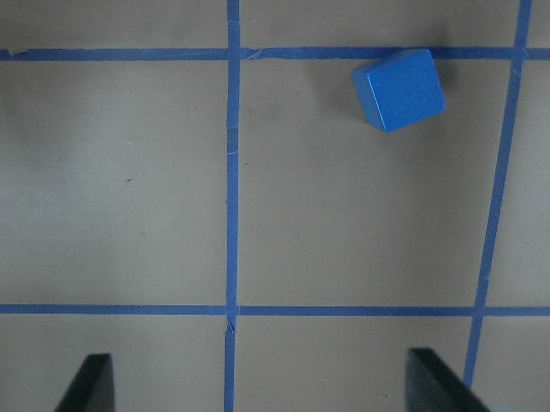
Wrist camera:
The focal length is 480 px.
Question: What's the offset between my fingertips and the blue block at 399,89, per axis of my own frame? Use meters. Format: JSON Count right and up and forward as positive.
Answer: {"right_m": 0.121, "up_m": 0.109, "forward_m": 0.213}

